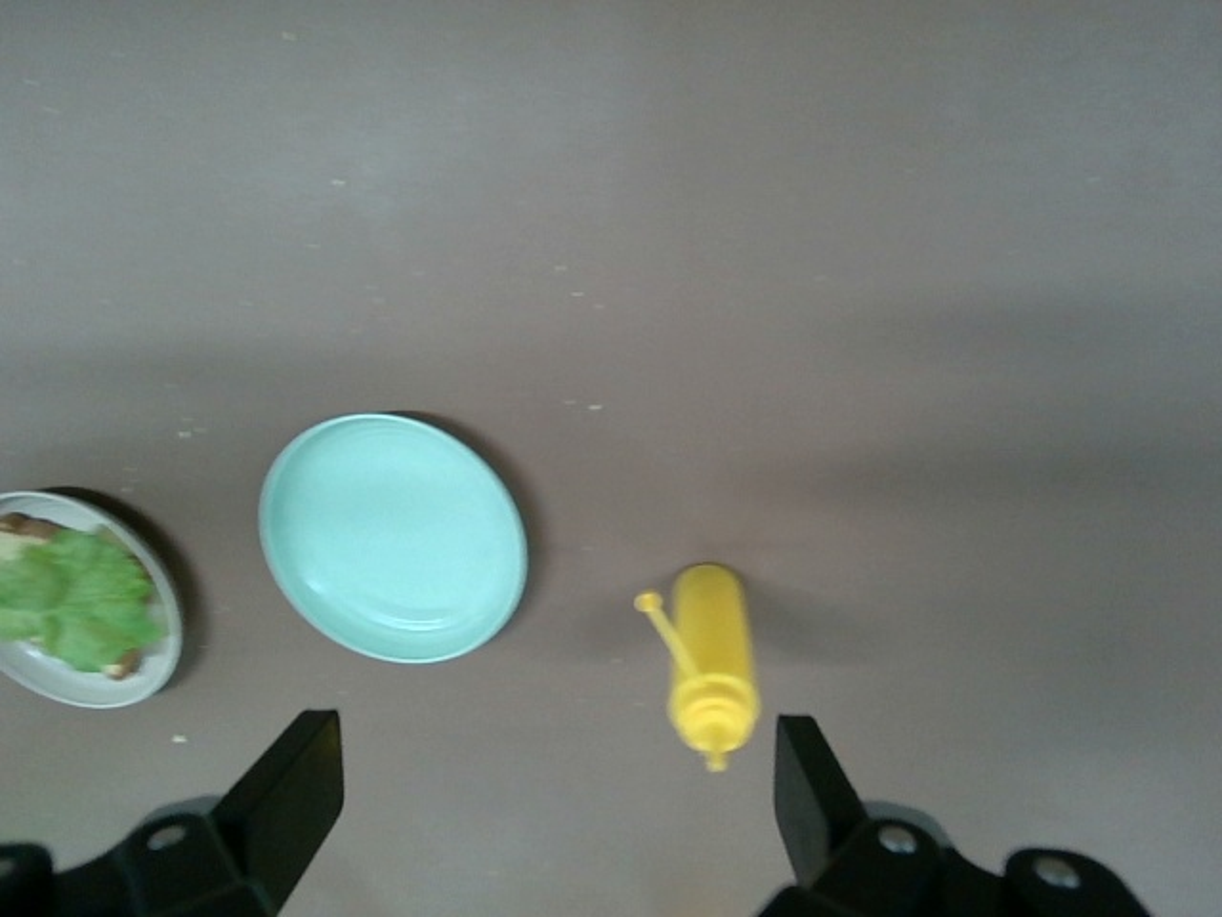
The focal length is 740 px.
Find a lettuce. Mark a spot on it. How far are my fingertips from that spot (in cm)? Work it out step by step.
Where the fingertips would meet: at (567, 731), depth ≈ 16.4 cm
Lettuce: at (73, 591), depth ≈ 59.6 cm
Forward = object depth - fingertip depth = 59.6 - 16.4 = 43.2 cm
Right of the fingertips ≈ -43.1 cm
Down from the fingertips ≈ 4.6 cm
Straight-line distance = √(forward² + right² + down²) = √(43.2² + (-43.1)² + 4.6²) = 61.2 cm
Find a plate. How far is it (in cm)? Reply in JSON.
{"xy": [392, 535], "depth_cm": 55.8}
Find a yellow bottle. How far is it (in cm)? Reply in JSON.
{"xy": [715, 698], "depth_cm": 39.7}
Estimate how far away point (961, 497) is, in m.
0.493
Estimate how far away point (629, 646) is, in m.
0.568
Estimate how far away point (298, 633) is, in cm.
60.6
